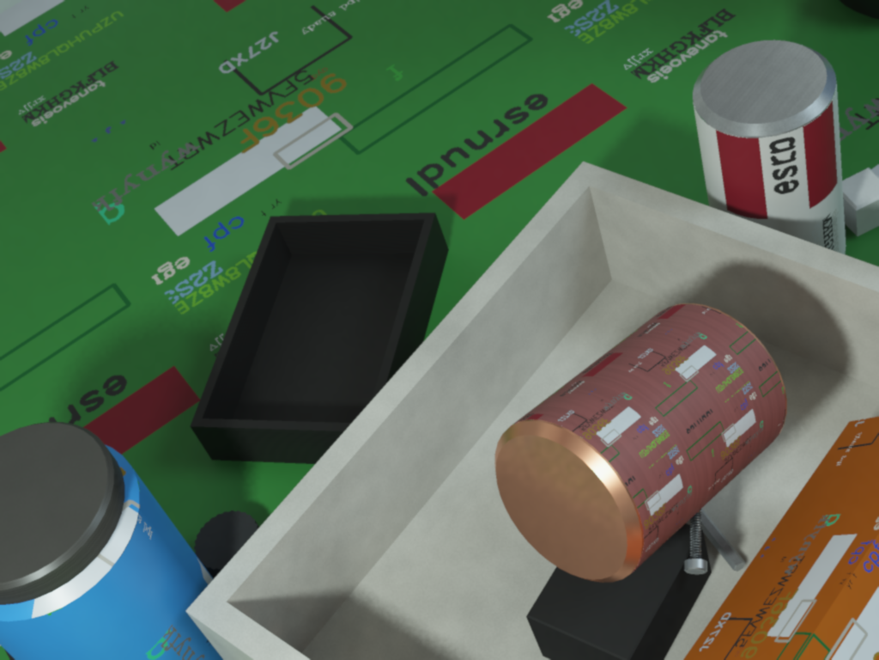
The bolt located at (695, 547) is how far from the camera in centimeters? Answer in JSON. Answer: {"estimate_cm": 60.7}
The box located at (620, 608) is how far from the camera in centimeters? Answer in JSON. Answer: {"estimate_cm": 60.1}
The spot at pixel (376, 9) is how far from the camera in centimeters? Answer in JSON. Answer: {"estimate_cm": 98.8}
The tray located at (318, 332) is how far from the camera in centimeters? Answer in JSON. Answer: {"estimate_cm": 80.0}
